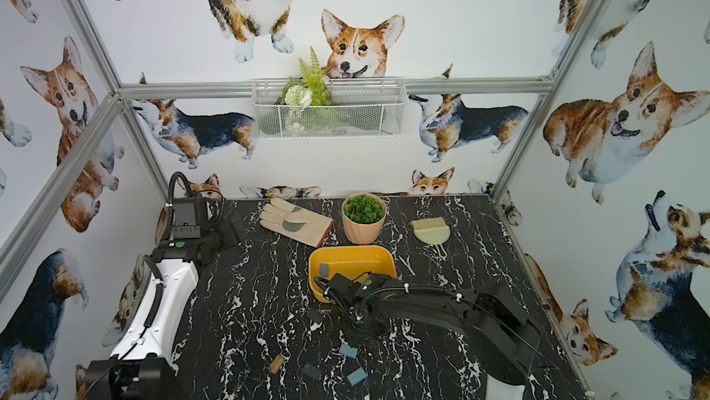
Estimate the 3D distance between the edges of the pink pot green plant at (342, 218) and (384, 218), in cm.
12.8
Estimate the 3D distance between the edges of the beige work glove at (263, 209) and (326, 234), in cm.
24.4
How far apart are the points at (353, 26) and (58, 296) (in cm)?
91.2
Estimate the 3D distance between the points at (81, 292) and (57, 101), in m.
0.42
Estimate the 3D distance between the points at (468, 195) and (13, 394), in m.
1.34
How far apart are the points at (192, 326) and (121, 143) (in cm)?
55.8
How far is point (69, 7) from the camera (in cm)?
76.6
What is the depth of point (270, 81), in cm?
92.6
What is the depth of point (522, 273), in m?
1.04
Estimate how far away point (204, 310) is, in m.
0.97
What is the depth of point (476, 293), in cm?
53.0
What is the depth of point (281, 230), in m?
1.14
